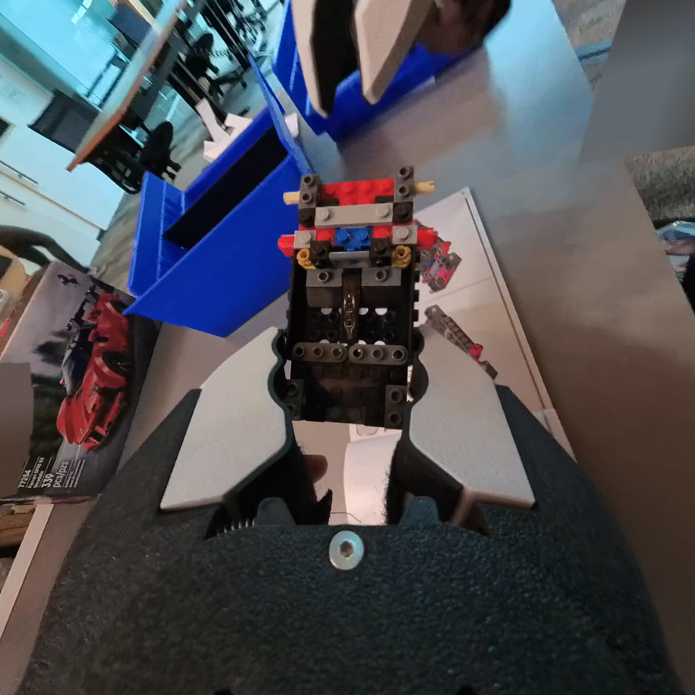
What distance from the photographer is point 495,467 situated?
67 mm

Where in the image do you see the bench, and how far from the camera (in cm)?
(526,158), 22.3 cm

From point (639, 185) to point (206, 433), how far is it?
121.9 cm

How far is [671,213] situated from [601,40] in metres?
0.823

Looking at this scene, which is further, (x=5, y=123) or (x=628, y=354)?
(x=5, y=123)

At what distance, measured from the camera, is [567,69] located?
0.233 meters

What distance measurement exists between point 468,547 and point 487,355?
0.153 m

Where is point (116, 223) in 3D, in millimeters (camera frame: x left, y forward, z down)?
(3147, 3976, -1696)

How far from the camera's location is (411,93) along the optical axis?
0.336 meters

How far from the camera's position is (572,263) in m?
0.179

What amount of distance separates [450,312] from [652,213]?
3.234ft

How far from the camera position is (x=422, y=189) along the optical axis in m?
0.117

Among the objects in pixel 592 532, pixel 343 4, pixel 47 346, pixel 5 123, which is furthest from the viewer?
pixel 5 123

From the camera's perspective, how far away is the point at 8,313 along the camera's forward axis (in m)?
0.386

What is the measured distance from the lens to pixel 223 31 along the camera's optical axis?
298.9cm

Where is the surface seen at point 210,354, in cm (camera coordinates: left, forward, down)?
(16.8, 35.7, 0.9)

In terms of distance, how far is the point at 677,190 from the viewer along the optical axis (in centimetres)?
76.3

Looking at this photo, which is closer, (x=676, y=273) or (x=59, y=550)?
(x=676, y=273)
